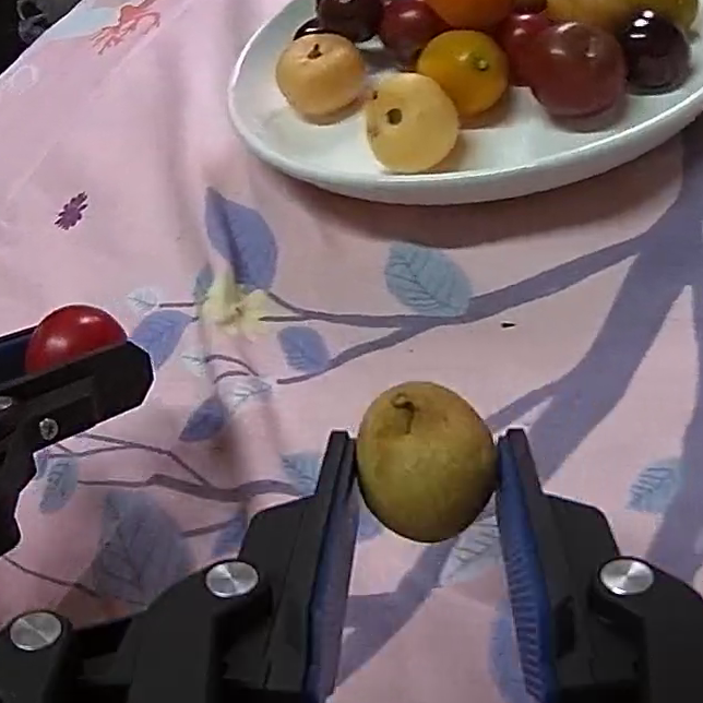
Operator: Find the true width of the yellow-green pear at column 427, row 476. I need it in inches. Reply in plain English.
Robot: The breadth of the yellow-green pear at column 427, row 476 is about 0.9 inches.
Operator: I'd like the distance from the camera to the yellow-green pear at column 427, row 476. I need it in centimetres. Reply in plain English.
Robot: The yellow-green pear at column 427, row 476 lies at roughly 10.6 centimetres from the camera.
